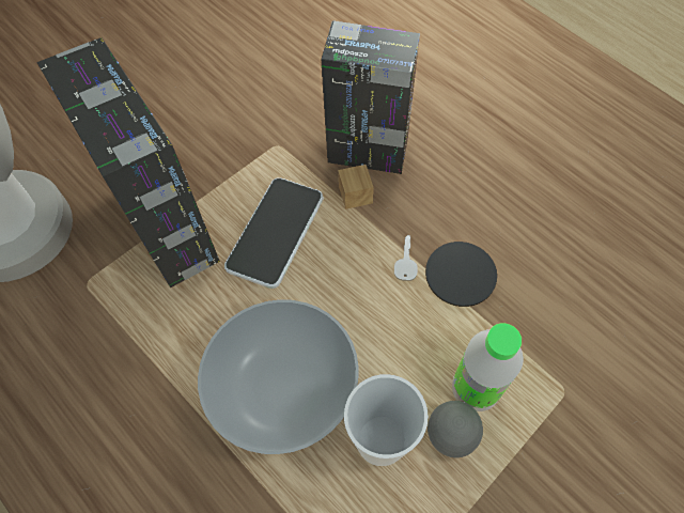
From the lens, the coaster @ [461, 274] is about 71.5 cm away.
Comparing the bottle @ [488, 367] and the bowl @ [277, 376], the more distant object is the bowl.
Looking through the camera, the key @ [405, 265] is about 72.2 cm away.
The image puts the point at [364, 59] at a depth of 64.5 cm.
